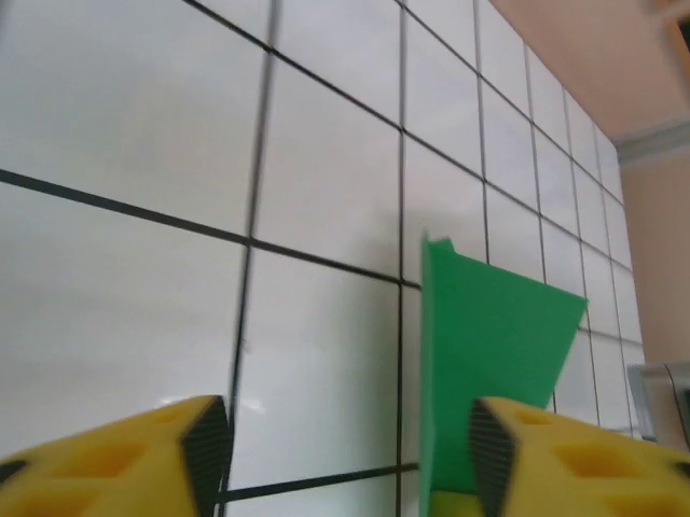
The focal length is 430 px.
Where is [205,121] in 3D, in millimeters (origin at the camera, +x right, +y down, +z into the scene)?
(-58, -59, 179)

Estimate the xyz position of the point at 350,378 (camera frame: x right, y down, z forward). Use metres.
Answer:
(0.004, 0.058, 0.210)

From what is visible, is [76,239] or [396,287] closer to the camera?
[76,239]

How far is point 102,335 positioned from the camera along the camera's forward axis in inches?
5.51

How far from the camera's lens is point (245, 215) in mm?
184

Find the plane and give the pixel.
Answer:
(491, 355)

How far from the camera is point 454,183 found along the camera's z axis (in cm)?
30.6

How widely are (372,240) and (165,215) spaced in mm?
113

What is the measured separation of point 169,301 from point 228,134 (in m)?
0.077

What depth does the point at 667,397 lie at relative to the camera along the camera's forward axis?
158mm

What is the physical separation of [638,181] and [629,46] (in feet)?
0.836

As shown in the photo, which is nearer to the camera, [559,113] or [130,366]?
[130,366]

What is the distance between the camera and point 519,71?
0.426 metres

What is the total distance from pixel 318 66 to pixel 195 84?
0.078 m

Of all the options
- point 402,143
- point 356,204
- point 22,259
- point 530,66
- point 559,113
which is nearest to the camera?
point 22,259

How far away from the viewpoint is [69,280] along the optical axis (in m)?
0.136

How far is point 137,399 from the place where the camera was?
0.144 m

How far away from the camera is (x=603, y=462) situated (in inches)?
2.74
